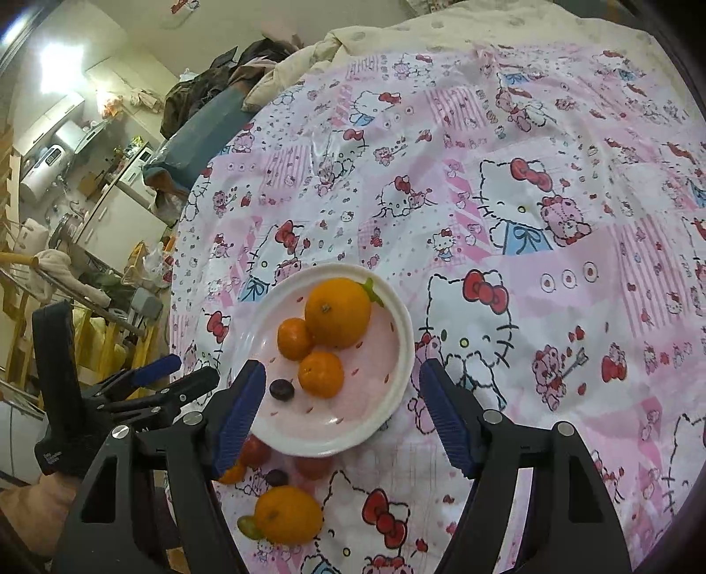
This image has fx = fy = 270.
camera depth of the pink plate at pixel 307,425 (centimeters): 24
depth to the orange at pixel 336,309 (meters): 0.24
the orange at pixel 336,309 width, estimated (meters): 0.06
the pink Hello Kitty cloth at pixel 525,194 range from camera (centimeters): 22
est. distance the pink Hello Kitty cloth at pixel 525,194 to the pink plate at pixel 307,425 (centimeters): 32
